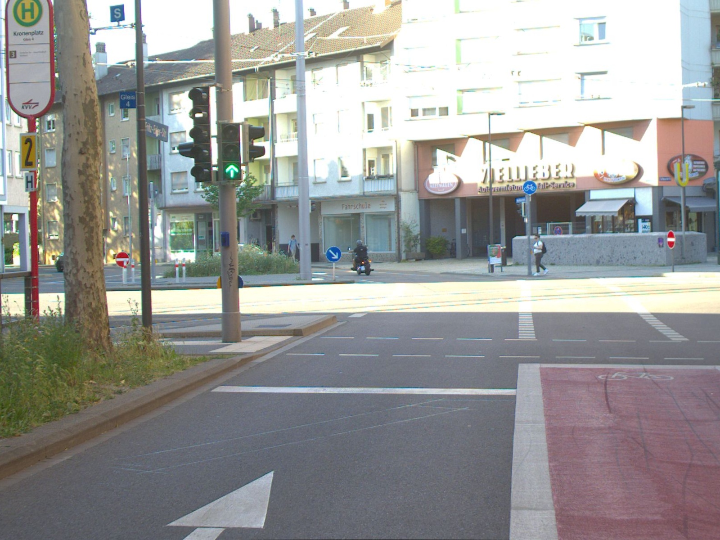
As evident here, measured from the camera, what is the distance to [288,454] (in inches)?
429

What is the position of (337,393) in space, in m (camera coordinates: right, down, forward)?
(-0.22, 1.19, 15.05)

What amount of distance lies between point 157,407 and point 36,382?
4.43ft

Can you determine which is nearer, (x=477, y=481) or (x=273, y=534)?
(x=273, y=534)

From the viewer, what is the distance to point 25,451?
10225 millimetres

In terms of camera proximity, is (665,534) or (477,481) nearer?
(665,534)

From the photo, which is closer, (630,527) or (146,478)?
(630,527)

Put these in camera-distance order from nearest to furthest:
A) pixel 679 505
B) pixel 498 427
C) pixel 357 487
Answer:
1. pixel 679 505
2. pixel 357 487
3. pixel 498 427

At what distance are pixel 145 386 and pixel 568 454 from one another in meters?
4.94

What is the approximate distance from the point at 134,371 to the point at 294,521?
7245mm

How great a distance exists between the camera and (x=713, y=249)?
2697 inches

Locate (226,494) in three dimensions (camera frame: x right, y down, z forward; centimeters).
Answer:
(-79, 132, 911)

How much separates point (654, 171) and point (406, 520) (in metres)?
70.5

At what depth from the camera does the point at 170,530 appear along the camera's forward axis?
807 cm

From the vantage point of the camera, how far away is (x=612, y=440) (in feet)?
37.9

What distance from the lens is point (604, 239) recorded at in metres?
70.4

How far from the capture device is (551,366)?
704 inches

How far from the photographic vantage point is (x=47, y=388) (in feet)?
40.6

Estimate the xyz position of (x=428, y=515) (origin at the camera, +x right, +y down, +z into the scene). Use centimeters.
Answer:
(38, 135, 855)

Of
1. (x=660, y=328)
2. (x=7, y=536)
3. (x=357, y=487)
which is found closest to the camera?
(x=7, y=536)

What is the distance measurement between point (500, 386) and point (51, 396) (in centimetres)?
529

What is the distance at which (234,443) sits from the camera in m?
11.4

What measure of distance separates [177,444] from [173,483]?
1.64 m
